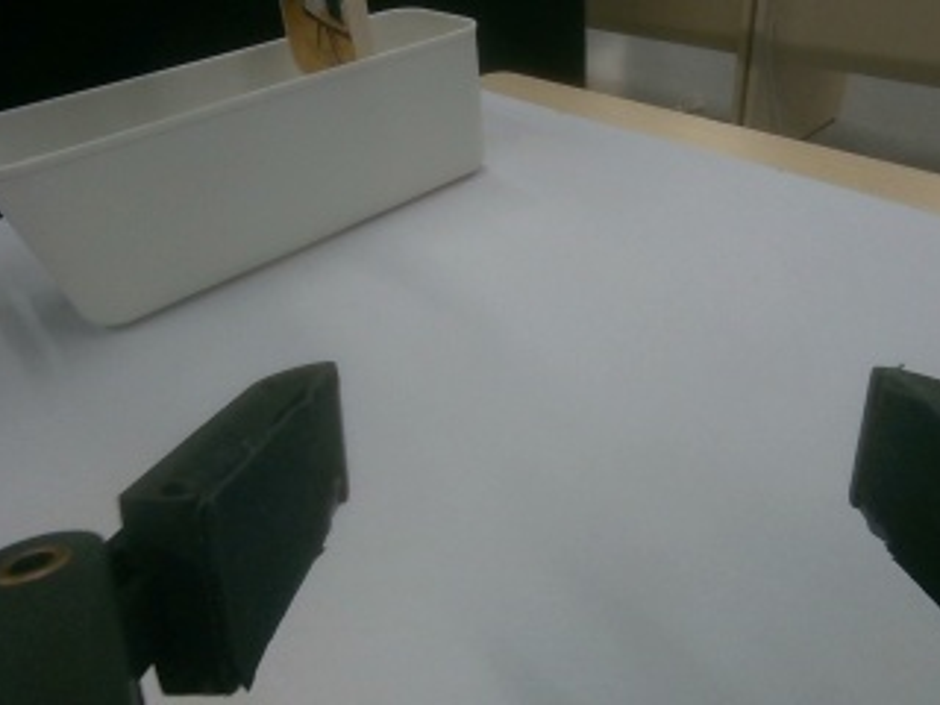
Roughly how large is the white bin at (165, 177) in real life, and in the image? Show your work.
Real span ≈ 25.4 cm
Opposite edges: (16, 230), (476, 108)
Span in pixels = √((476 - 16)² + (230 - 108)²) = 476 px
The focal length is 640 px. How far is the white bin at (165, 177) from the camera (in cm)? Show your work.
Distance from the camera = focal length × real span / span in pixels = 640 × 25.4 / 476 = 34.2 cm
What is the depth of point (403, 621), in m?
0.200
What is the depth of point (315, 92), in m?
0.342
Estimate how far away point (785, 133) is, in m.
1.849
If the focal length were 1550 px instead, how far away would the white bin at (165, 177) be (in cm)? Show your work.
Distance from the camera = focal length × real span / span in pixels = 1550 × 25.4 / 476 = 82.7 cm
